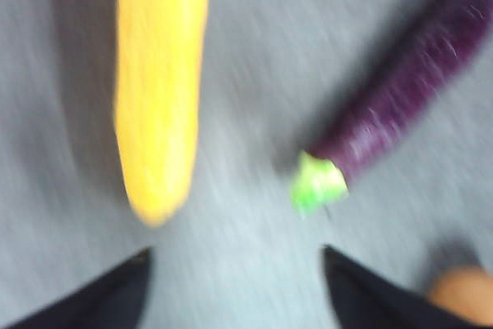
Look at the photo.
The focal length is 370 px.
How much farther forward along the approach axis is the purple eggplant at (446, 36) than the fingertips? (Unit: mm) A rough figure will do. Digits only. 106
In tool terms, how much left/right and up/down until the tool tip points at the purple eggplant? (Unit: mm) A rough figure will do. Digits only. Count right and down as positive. [115, -76]
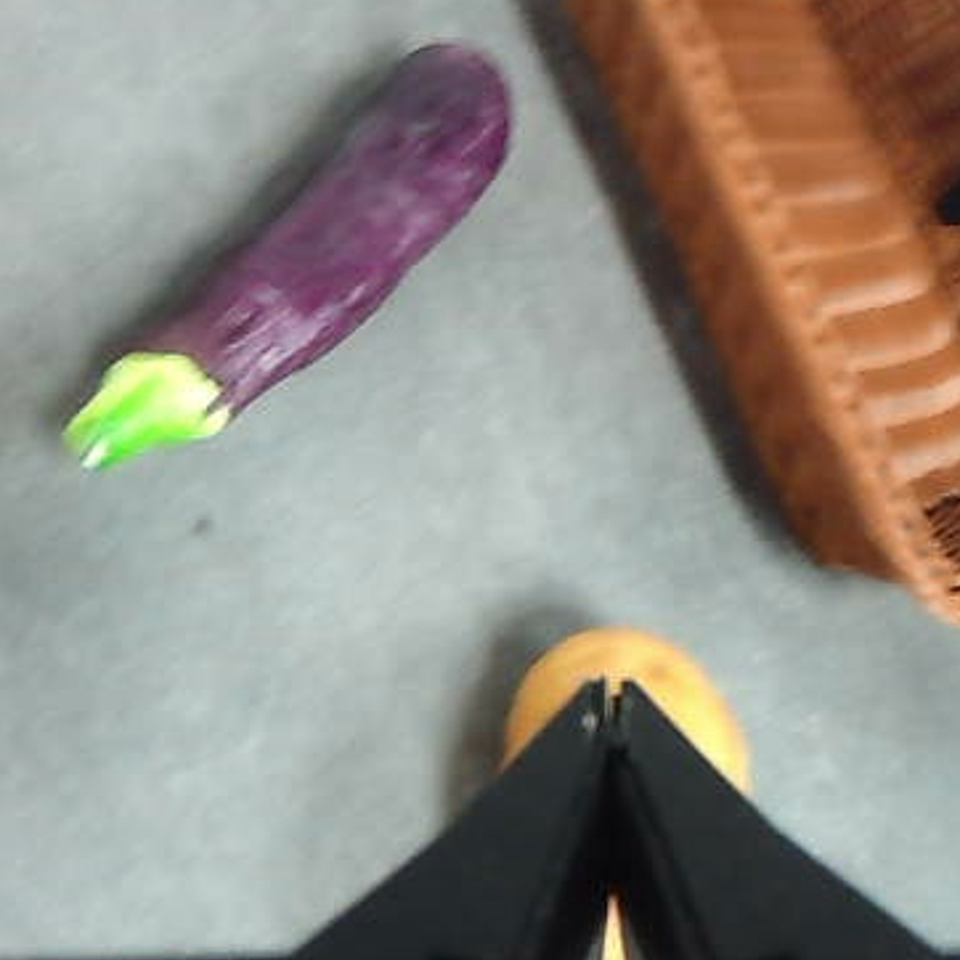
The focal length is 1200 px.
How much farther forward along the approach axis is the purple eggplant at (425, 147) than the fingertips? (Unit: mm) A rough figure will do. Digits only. 213
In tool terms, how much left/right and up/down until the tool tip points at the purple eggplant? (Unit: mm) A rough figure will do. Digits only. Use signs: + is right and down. [-48, -43]
